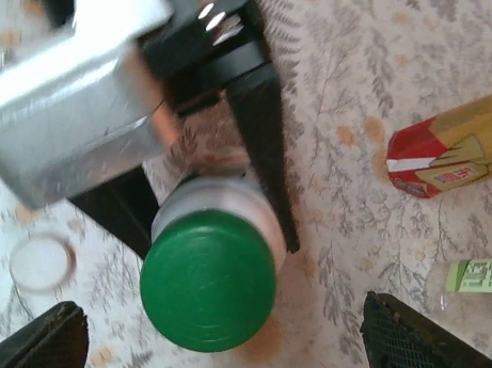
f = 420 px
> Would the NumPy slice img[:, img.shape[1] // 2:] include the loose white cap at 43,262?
no
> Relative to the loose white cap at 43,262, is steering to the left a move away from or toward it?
toward
